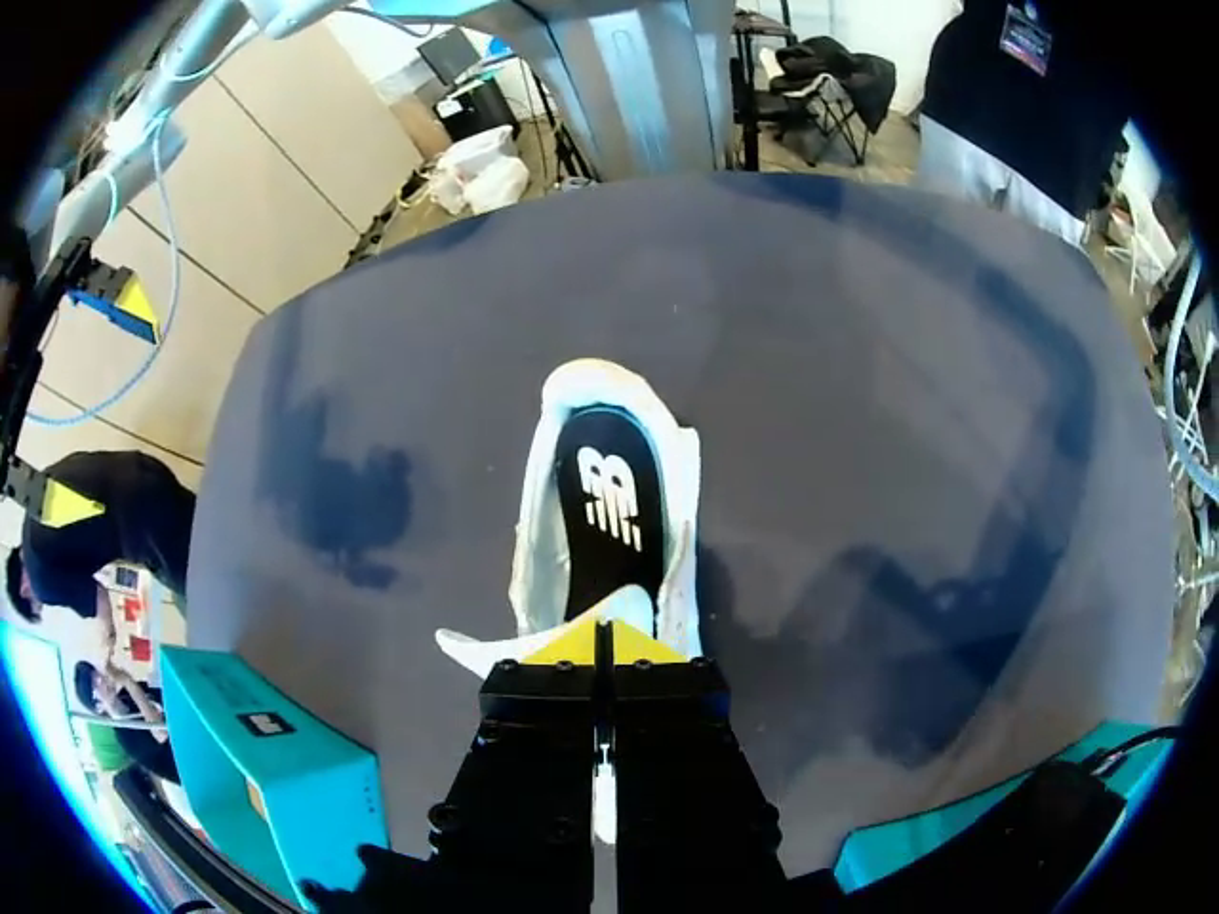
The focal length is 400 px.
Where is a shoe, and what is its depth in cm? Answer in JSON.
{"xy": [606, 522], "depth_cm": 21.2}
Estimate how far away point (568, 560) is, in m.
0.208
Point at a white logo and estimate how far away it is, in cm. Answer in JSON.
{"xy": [606, 480], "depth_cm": 21.0}
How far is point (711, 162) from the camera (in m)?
0.627
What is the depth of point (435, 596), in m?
0.295
